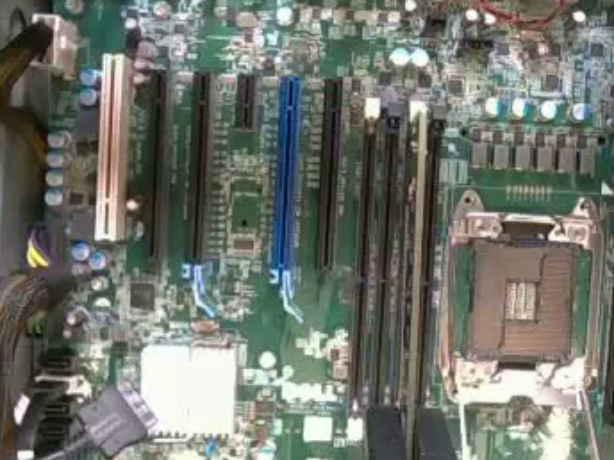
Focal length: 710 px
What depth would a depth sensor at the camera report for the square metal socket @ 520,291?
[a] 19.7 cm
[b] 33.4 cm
[b]
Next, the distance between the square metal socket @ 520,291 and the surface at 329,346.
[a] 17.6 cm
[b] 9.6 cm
[b]
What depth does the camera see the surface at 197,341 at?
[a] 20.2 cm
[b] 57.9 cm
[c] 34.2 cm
[c]
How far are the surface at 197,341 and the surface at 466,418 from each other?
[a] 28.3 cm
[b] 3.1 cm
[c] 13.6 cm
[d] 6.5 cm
[c]
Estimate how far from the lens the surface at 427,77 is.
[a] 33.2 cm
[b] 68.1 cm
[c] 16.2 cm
[a]
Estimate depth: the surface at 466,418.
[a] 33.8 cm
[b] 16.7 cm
[a]
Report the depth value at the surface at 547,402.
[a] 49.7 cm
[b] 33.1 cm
[b]
